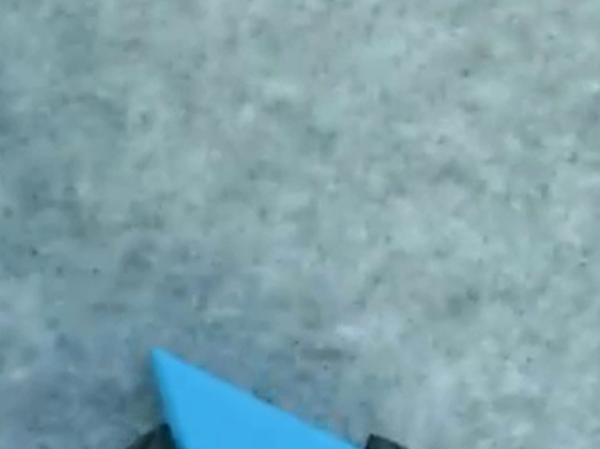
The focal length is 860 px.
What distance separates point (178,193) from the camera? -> 0.130 m, roughly.
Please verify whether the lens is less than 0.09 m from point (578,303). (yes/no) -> No.
